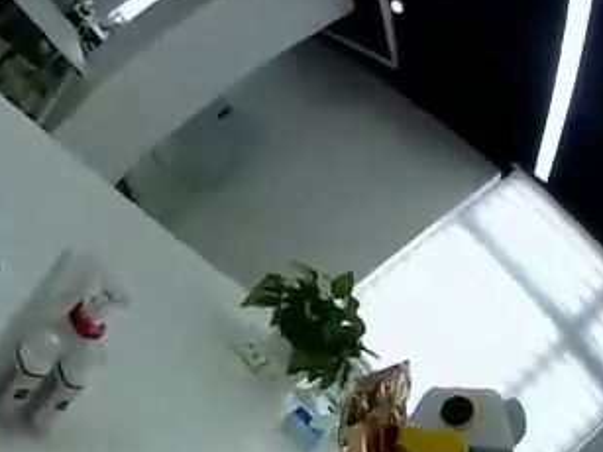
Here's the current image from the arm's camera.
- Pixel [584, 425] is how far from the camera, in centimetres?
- 183.0 centimetres
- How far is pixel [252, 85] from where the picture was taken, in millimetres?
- 3730 millimetres
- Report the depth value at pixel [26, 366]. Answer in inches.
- 10.6 inches
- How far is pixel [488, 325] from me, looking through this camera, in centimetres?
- 230.1 centimetres
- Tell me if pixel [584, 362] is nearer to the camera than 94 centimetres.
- No
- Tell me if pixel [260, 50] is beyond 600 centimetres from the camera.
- No
